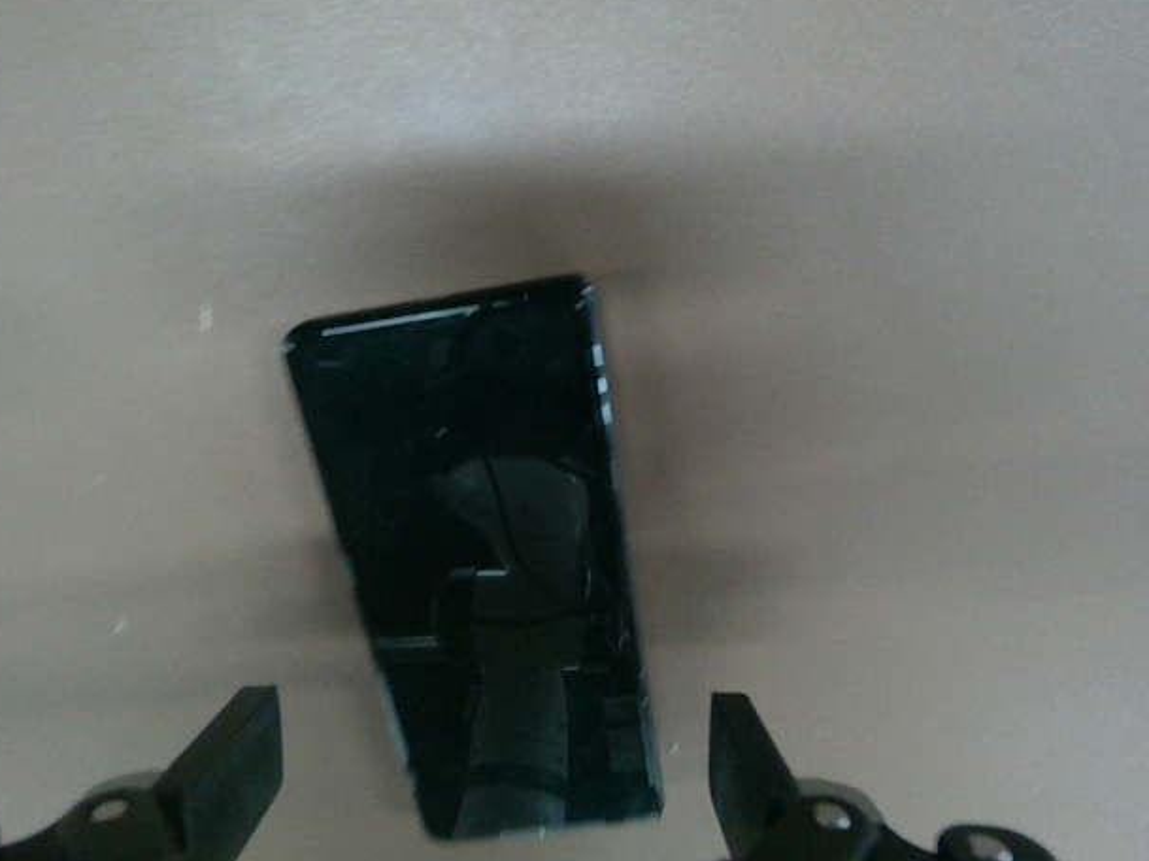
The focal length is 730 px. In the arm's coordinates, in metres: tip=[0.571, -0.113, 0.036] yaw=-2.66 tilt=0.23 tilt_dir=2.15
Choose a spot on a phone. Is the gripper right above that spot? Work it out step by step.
Phone: pixel (478, 546)
Where the gripper would land: (504, 639)
Gap right in the picture ≈ -0.006 m
Gap up in the picture ≈ 0.027 m
Picture right, in the arm's axes = (cos(yaw), sin(yaw)) = (cos(-2.66), sin(-2.66)) = (-0.886, -0.463)
Picture up, in the arm's axes = (-sin(yaw), cos(yaw)) = (0.463, -0.886)
Move = gap right × picture right + gap up × picture up = -0.006 × (-0.886, -0.463) + 0.027 × (0.463, -0.886) = (0.018, -0.021) m
Target = tip + move = (0.571, -0.113) + (0.018, -0.021) = (0.589, -0.134) m
Distance to move = √(0.018² + (-0.021)²) = 0.028 m
Lined up (within 0.02 m)? 0.028 ≥ 0.02, so no
